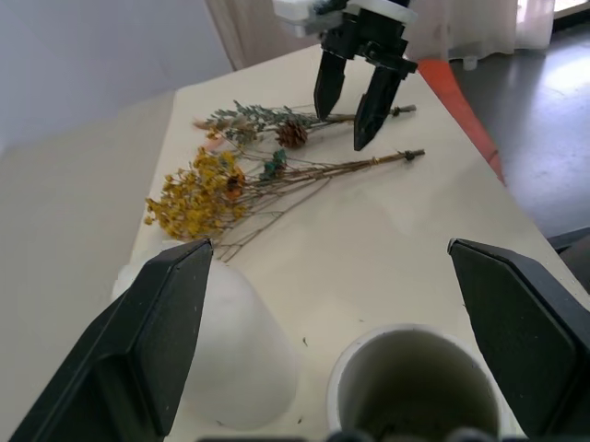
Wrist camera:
1. What depth would a depth sensor at the camera report for point (x=407, y=161) (inches)? No need to be exact.
15
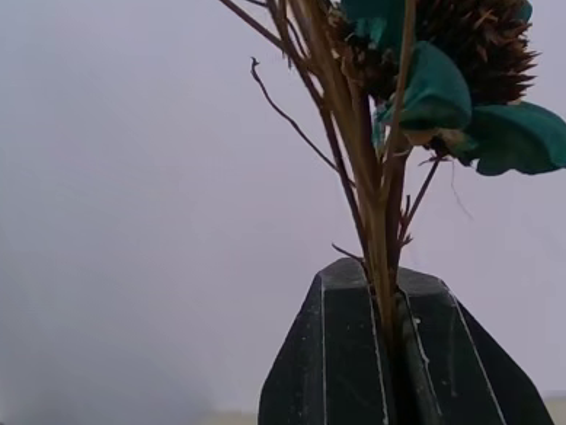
2. What depth would a depth sensor at the camera report for point (x=448, y=98) (inches)? No need to be exact.
3
